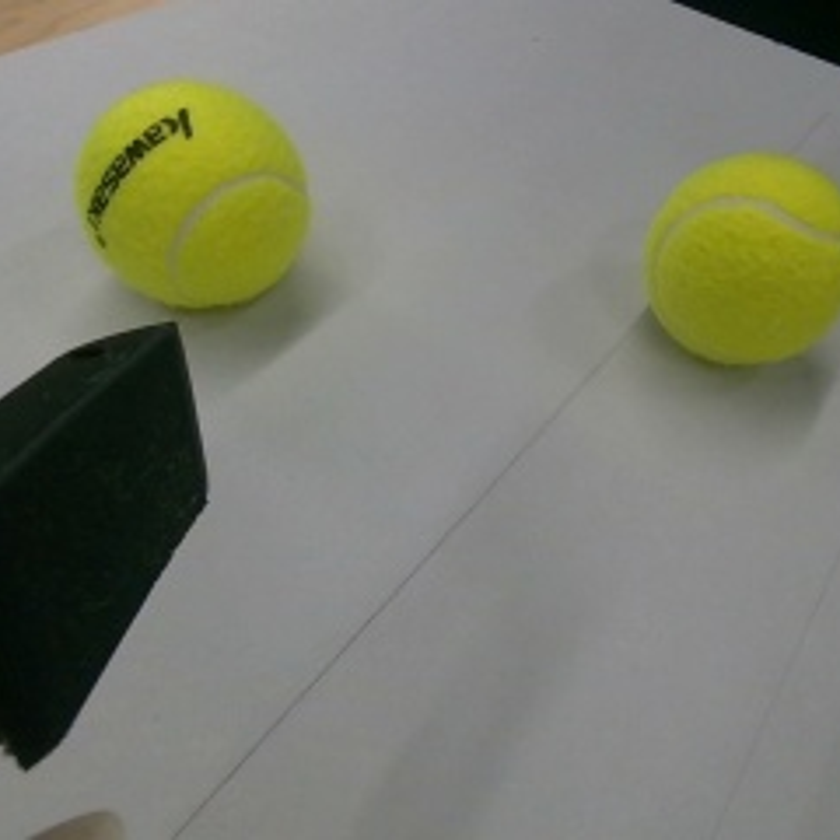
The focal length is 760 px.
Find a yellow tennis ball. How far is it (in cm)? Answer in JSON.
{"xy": [190, 183], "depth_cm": 20.2}
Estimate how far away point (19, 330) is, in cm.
23.2
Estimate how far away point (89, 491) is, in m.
0.072
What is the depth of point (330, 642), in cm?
18.3
